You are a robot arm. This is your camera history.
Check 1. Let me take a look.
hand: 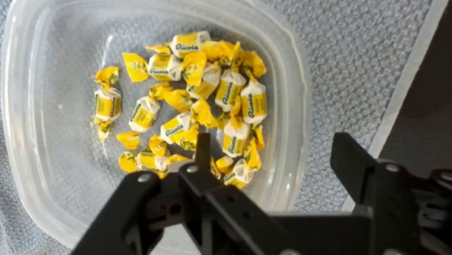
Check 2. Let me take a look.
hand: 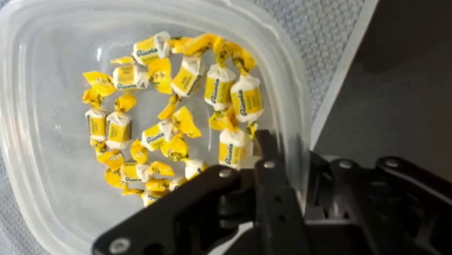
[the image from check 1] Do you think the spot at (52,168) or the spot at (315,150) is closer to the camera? spot at (315,150)
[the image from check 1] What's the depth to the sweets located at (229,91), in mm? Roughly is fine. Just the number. 175
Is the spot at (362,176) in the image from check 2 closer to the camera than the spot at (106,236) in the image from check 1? no
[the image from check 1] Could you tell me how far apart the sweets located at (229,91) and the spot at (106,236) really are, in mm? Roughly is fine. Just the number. 112
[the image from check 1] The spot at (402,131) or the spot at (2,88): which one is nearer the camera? spot at (402,131)
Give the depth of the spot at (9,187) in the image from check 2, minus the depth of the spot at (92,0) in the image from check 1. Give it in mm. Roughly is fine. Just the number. 113
